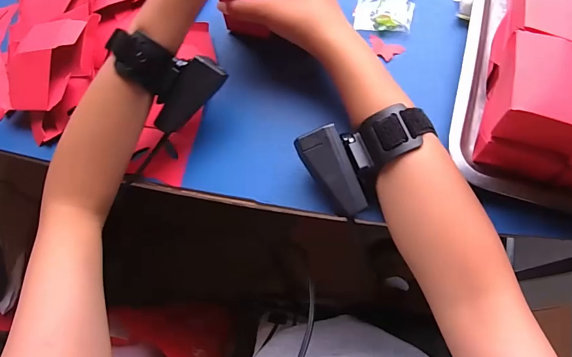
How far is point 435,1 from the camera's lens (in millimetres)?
363

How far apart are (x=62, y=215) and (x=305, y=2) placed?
10.14 inches

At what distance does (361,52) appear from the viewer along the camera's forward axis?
11.84 inches

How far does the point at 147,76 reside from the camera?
29.3cm

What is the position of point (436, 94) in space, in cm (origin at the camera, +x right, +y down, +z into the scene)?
(13.5, -7.5, 34.1)

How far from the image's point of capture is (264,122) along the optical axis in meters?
0.364

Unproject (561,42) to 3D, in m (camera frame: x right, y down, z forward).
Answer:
(0.197, -0.095, 0.229)

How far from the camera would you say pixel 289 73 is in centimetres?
37.8

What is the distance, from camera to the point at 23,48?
1.267 ft

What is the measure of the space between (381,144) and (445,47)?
0.500ft

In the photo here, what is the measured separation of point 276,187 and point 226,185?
0.044 m

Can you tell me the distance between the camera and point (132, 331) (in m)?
0.928

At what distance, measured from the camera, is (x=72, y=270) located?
0.240 meters

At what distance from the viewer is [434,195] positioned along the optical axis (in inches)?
10.29

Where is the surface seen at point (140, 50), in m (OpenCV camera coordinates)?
(-0.112, -0.094, 0.282)

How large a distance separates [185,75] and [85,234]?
149 mm
